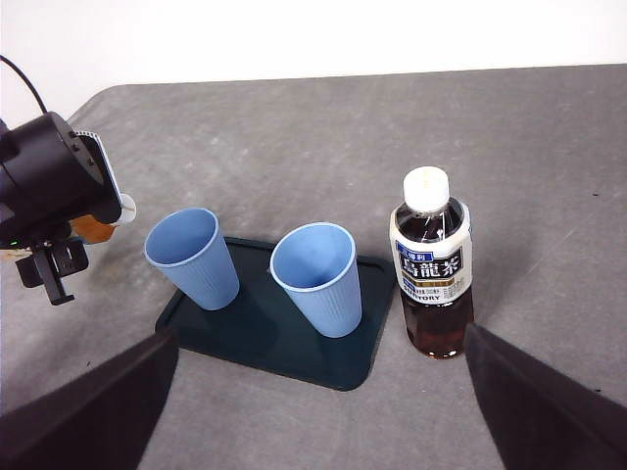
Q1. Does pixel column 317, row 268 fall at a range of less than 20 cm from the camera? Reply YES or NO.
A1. NO

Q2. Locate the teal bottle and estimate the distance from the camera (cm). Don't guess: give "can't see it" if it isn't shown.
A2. can't see it

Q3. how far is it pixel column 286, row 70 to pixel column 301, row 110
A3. 12.7 cm

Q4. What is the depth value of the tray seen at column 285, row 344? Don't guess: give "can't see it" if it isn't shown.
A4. 47.9 cm

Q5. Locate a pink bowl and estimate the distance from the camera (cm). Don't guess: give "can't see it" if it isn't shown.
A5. can't see it

